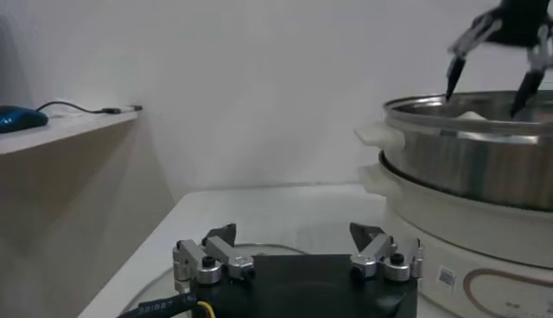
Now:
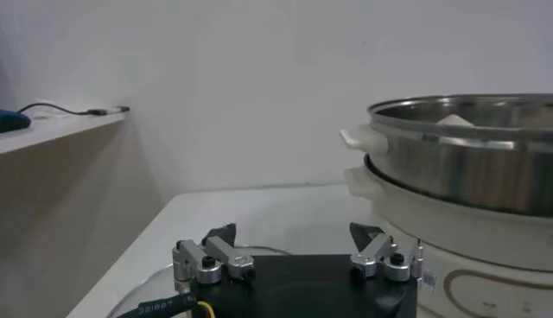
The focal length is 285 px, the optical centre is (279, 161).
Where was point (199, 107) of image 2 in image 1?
[210, 106]
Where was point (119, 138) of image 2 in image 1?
[131, 137]
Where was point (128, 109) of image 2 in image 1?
[141, 108]
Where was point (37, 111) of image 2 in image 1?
[54, 110]
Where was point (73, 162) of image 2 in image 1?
[87, 160]
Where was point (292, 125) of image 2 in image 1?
[303, 124]
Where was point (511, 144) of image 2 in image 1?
[534, 139]
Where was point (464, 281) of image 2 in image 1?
[484, 280]
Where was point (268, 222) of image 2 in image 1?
[279, 221]
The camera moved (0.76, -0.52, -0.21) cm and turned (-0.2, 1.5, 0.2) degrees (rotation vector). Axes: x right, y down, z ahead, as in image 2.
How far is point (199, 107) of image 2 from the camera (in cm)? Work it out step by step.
Match in image 1: (210, 106)
Lens distortion: small
Corrected for the turn = (210, 106) rotated by (0.2, -1.5, -0.2) degrees = (202, 105)
Parallax in x = 202 − 199 = 3 px, too small to triangulate
Estimated depth ≈ 65.1 cm
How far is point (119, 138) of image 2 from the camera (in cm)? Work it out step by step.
Match in image 1: (131, 137)
Lens distortion: small
Corrected for the turn = (131, 137) rotated by (0.2, -1.5, -0.2) degrees = (121, 136)
Parallax in x = 121 − 119 = 2 px, too small to triangulate
Estimated depth ≈ 67.6 cm
